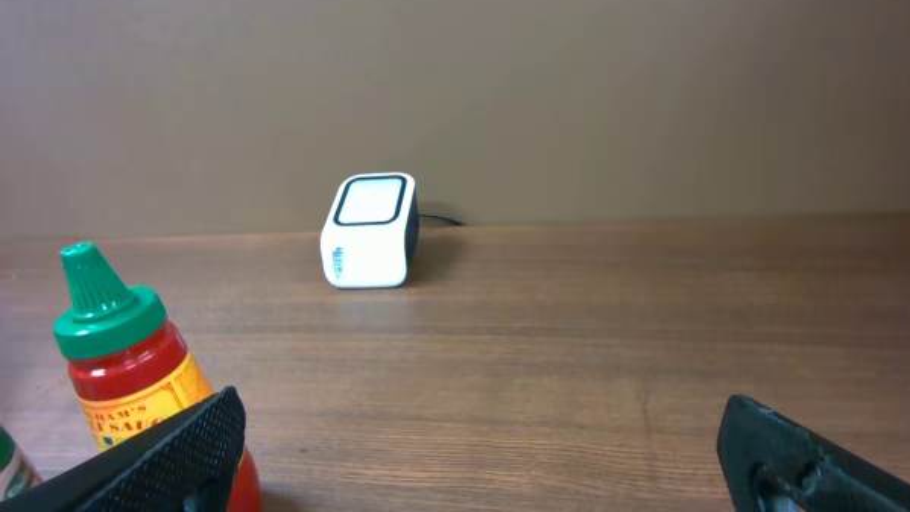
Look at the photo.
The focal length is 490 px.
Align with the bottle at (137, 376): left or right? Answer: Left.
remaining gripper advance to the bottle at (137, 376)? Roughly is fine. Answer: About 0.10m.
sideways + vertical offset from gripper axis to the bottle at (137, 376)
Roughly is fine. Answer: 0.15m left and 0.07m down.
